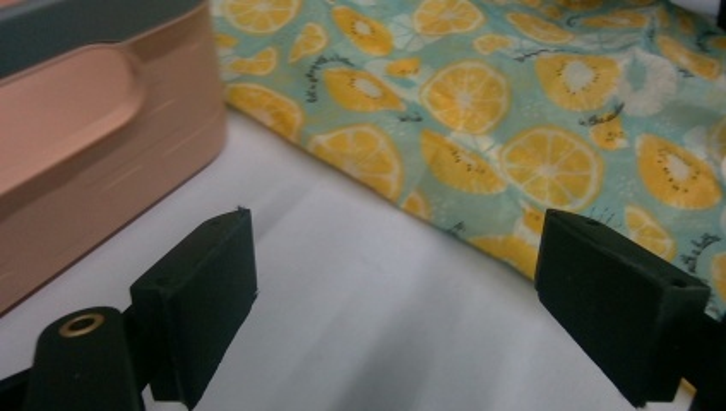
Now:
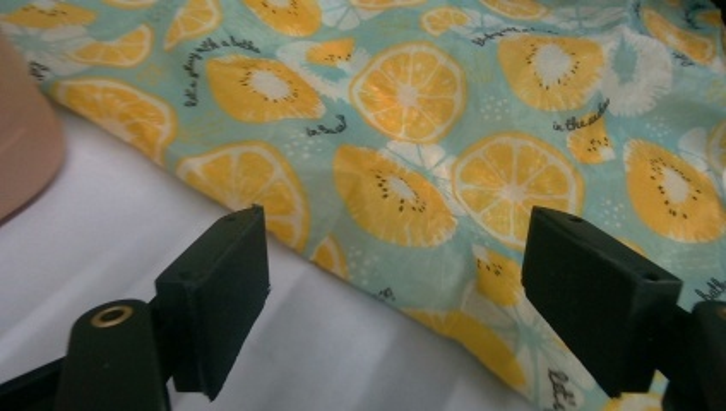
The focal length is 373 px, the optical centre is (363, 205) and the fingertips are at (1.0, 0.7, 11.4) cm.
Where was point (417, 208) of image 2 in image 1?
[479, 170]
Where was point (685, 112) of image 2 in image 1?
[688, 113]
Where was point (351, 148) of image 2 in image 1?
[429, 131]
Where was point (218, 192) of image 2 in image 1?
[337, 158]
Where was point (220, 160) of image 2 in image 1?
[339, 136]
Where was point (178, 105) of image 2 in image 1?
[303, 101]
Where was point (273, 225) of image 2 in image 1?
[375, 181]
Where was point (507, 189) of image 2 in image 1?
[543, 167]
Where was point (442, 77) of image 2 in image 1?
[491, 86]
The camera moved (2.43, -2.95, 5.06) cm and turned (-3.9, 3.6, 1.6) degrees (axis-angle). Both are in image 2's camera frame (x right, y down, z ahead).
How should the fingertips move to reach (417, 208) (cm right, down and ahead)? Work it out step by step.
Match in image 1: (479, 170)
Lens distortion: small
Without the rotation = (479, 170) rotated by (3.9, -3.6, -1.6) degrees = (453, 142)
Shift in y = 142 - 208 = -66 px
Pixels from centre = 142 - 205 = -63 px
Depth = (focal length * move down - pixels from centre * move ahead) / shift = (373 * (-2.95) - (-63) * 5.06) / (-66) = (-1100.35 - (-318.78)) / (-66) = -781.57 / (-66) = 11.8 cm
Right of the camera = (x - centre x) * depth / focal length = (417 - 363) * 11.8 / 373 = 1.7 cm
Down from the camera = (y - centre y) * depth / focal length = (208 - 205) * 11.8 / 373 = 0.1 cm
Offset = (right, down, depth) - fingertips = (1.7, 0.1, 11.8) - (1.0, 0.7, 11.4) = (0.7, -0.6, 0.4) cm
Would the fingertips close on that exact spot? maybe
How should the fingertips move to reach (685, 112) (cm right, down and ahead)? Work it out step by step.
Match in image 1: (688, 113)
Lens distortion: small
Without the rotation = (688, 113) rotated by (3.9, -3.6, -1.6) degrees = (652, 82)
Shift in x = 652 - 685 = -33 px
Pixels from centre = 652 - 363 = 289 px
Depth = (focal length * move right - pixels from centre * move ahead) / shift = (373 * 2.43 - 289 * 5.06) / (-33) = (906.39 - 1462.34) / (-33) = -555.95 / (-33) = 16.8 cm
Right of the camera ≈ 14.7 cm
Down from the camera ≈ -4.3 cm
Offset = (right, down, depth) - fingertips = (14.7, -4.3, 16.8) - (1.0, 0.7, 11.4) = (13.7, -5.0, 5.4) cm
Would the fingertips close on that exact spot? no
